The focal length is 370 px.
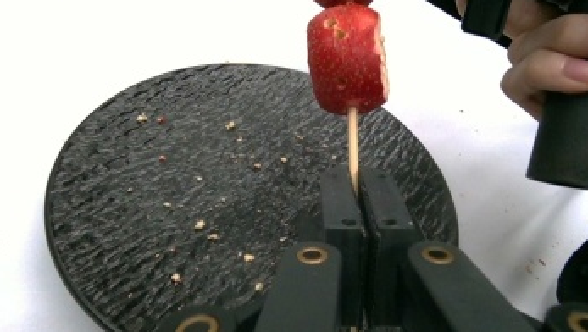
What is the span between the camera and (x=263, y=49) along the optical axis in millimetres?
331

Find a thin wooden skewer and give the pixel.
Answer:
[351, 146]

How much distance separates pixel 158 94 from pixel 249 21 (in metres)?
0.17

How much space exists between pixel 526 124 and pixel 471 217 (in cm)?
15.4

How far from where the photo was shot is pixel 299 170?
223mm

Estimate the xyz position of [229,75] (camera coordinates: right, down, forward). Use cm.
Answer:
(-4.4, -6.2, 25.9)

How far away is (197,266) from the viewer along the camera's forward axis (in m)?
0.16

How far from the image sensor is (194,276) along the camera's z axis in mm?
160

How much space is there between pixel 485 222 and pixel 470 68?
0.22 metres

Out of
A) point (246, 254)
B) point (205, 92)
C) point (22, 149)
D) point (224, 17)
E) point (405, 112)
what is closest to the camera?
point (246, 254)

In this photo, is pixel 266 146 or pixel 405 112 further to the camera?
pixel 405 112

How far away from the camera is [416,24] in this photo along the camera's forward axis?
443mm

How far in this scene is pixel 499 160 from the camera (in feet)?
0.93

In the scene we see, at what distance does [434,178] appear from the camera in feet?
0.72

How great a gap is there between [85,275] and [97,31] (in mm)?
229

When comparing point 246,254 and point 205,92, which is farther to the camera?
point 205,92

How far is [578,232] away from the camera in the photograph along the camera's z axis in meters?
0.24

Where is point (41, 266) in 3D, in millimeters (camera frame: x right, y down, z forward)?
(-111, 44, 166)
